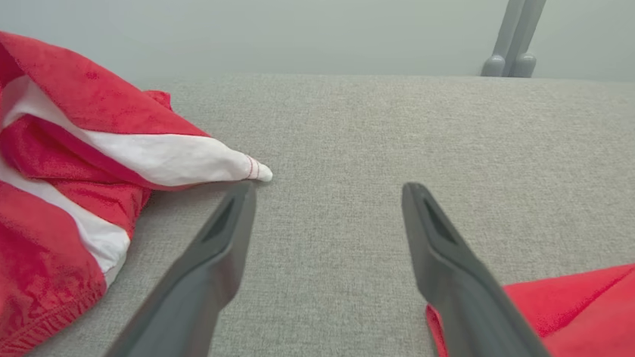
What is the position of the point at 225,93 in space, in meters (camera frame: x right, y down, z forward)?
(-0.085, -0.079, 0.345)

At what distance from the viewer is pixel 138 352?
62 mm

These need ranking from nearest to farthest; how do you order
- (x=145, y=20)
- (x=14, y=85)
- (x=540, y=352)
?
(x=540, y=352), (x=14, y=85), (x=145, y=20)

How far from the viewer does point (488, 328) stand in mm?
67

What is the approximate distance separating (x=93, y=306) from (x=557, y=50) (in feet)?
2.475

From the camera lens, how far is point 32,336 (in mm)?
174

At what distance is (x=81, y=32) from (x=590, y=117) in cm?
75.1

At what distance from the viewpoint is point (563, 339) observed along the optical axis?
6.67 inches

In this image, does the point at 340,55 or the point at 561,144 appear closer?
the point at 561,144

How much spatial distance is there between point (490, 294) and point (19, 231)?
0.604ft

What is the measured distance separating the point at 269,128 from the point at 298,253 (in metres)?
0.125

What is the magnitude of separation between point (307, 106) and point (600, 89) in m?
0.269

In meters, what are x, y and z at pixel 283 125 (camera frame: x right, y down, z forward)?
(-0.027, -0.044, 0.306)

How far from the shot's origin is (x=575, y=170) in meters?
0.259

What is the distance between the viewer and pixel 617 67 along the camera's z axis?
0.649 m

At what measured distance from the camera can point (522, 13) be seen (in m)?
0.587

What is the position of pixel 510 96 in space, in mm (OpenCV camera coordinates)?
(170, -72, 322)

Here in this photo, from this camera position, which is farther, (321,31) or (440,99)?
(321,31)

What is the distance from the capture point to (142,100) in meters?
0.202

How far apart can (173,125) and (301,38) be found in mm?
479

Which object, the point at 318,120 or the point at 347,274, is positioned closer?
the point at 347,274

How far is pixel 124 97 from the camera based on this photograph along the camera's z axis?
0.641 feet

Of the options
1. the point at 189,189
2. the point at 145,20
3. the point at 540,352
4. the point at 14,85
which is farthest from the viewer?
the point at 145,20
